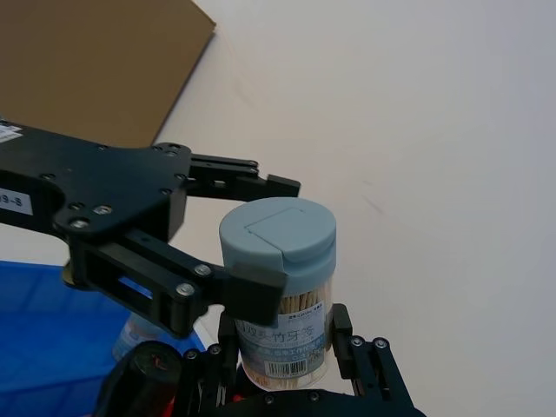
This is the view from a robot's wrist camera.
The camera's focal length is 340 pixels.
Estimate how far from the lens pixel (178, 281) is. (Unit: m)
~0.108 metres

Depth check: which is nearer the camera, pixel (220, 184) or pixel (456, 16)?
Pixel (220, 184)

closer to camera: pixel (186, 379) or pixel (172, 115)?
Pixel (186, 379)

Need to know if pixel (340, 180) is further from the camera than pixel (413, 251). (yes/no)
Yes

